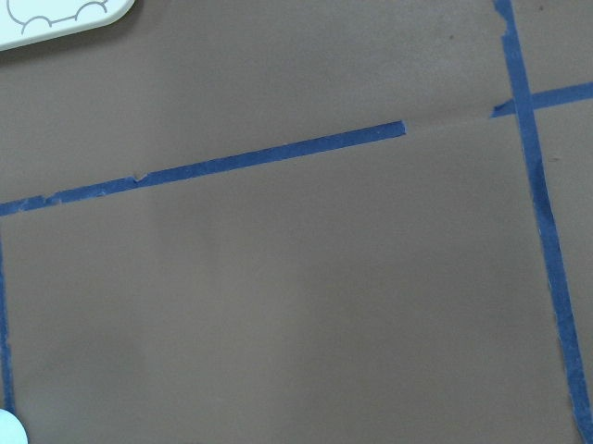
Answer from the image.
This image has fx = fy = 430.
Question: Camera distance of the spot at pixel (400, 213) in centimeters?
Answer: 27.7 cm

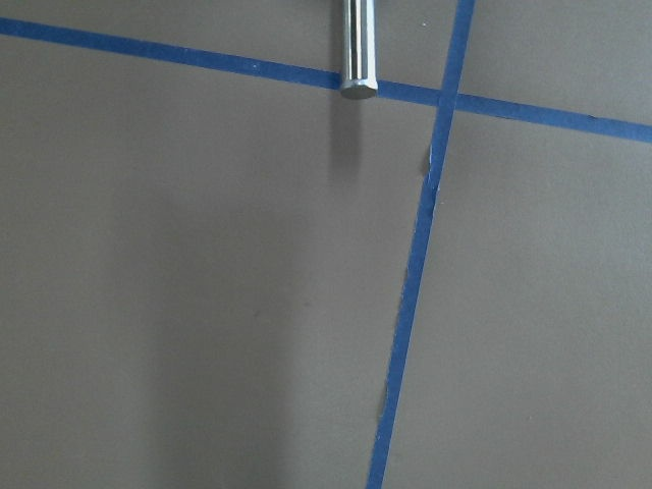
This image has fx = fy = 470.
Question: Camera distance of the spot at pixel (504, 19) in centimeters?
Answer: 28.0 cm

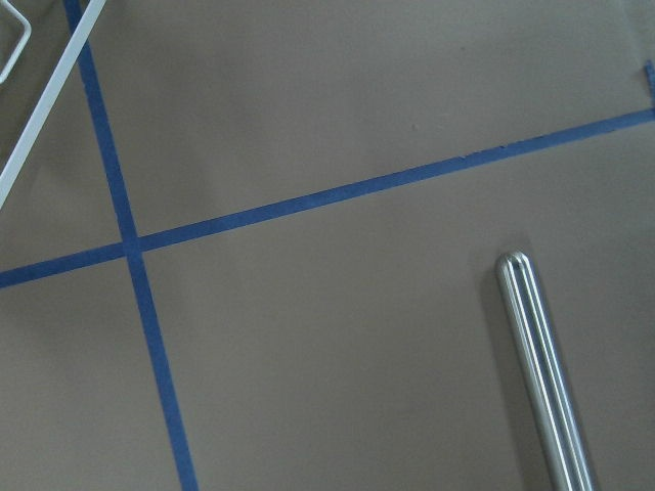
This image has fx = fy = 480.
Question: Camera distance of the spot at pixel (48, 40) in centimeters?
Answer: 31.3 cm

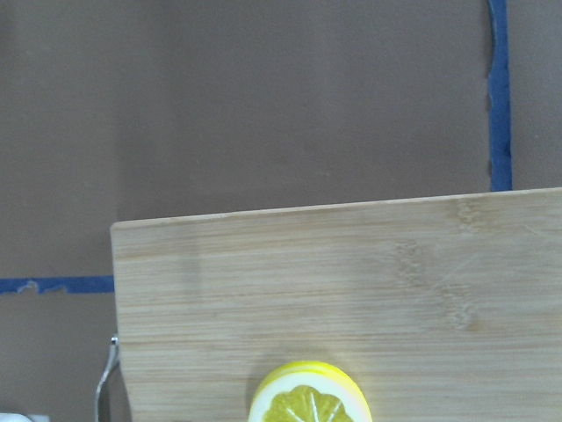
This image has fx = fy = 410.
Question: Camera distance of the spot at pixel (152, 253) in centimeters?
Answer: 22.1 cm

